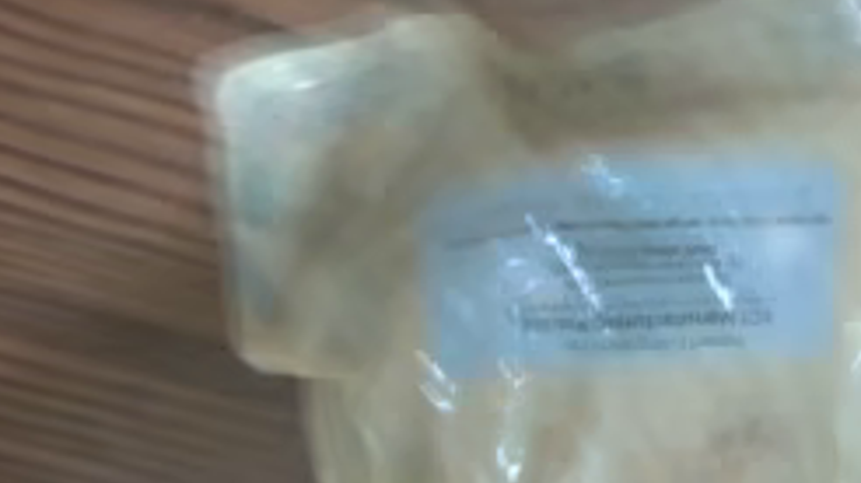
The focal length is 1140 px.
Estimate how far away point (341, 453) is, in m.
0.226
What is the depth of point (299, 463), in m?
0.227
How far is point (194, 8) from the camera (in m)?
0.210
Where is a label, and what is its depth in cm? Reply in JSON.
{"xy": [603, 260], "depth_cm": 21.2}
